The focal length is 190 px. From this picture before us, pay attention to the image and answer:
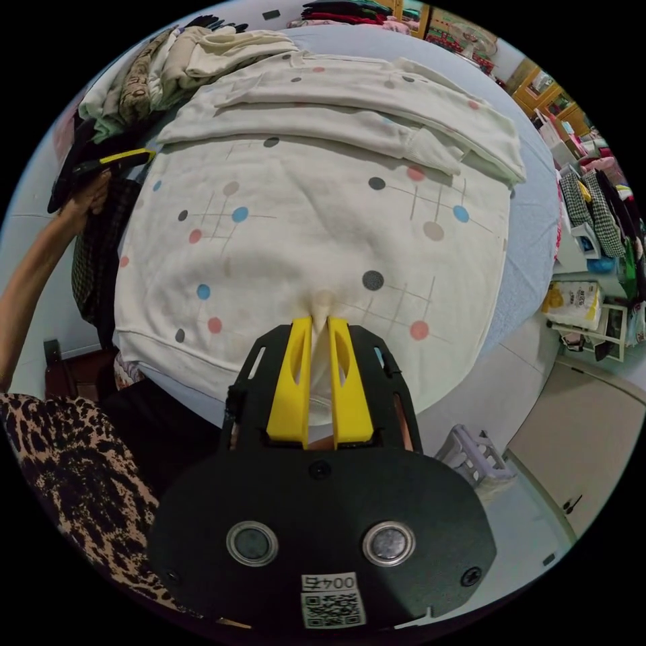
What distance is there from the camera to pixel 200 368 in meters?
0.198

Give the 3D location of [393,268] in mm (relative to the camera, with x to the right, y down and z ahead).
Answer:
(64, -56, 161)

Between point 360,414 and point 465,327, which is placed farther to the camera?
point 465,327

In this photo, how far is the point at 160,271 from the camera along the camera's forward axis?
0.189 m

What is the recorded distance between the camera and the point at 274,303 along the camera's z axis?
0.589ft

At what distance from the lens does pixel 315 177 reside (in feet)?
0.514

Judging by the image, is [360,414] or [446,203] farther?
[446,203]

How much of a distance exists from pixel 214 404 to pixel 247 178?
0.966ft

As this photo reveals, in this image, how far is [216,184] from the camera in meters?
0.169

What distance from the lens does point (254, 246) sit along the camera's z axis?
0.567 ft

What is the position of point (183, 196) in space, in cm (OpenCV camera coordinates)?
(-19.3, -18.1, 17.4)

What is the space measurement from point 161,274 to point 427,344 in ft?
1.090

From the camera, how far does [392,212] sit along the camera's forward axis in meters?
0.154

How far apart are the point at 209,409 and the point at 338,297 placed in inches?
9.60

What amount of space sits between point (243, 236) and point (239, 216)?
27 mm

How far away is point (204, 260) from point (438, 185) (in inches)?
10.71

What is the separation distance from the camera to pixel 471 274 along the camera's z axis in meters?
0.152

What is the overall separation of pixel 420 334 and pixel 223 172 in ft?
0.976

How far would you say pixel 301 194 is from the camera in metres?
0.162

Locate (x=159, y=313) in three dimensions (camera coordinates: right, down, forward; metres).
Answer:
(-0.226, -0.021, 0.198)
